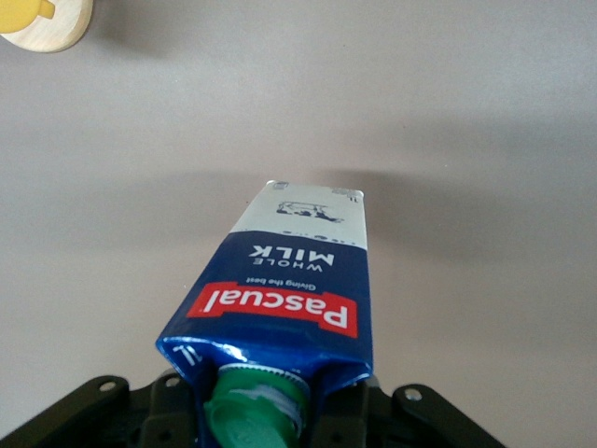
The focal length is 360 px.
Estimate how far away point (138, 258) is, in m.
0.493
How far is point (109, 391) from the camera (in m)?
0.108
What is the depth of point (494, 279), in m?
0.464
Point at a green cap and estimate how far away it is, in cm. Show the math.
Position in the image: (256, 410)
Endpoints: (204, 407), (306, 407)
Apparent span = 306 - 204 = 102 px
True span ≈ 2.9 cm
Depth = focal length * true span / apparent span = 360 * 2.9 / 102 = 10.2 cm
